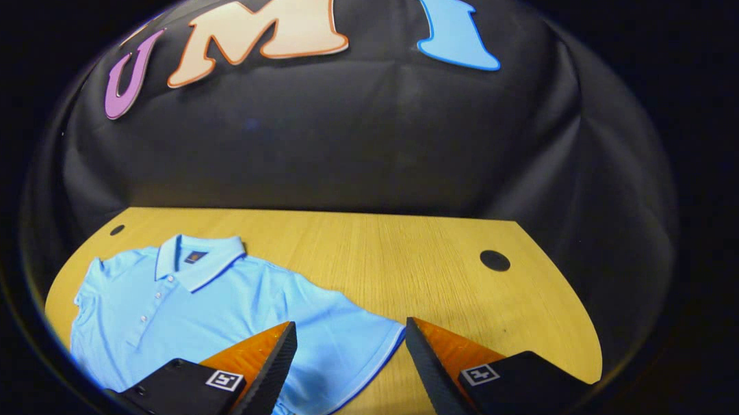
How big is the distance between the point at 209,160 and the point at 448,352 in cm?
49.0

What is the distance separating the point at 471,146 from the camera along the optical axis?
37.0cm

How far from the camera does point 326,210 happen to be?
1.417 ft

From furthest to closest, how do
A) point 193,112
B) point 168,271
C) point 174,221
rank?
1. point 174,221
2. point 193,112
3. point 168,271

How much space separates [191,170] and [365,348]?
0.491m

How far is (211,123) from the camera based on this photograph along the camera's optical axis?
1.015ft

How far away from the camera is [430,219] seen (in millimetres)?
415

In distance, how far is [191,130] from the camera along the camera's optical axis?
1.005ft

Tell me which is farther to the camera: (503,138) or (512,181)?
(512,181)

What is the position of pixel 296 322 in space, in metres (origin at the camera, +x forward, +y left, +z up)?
(0.187, 0.073, -0.133)

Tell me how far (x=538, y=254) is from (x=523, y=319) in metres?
0.188

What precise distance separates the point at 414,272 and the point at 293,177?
0.924ft

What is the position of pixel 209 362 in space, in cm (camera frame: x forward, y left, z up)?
(5.7, 7.5, -8.2)

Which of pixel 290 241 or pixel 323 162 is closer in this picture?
pixel 290 241

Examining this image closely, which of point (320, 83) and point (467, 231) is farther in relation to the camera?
point (467, 231)

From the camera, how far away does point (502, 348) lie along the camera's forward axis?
153 millimetres

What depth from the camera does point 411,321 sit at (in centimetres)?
13.1

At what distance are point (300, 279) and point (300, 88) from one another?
0.337m

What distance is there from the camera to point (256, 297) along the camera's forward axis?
0.213 metres

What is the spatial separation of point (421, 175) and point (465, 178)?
0.093m

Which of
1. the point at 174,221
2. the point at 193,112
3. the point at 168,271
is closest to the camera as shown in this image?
the point at 168,271

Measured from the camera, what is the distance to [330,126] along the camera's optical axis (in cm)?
34.4

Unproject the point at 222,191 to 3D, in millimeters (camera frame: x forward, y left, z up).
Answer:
(391, 308, 46)
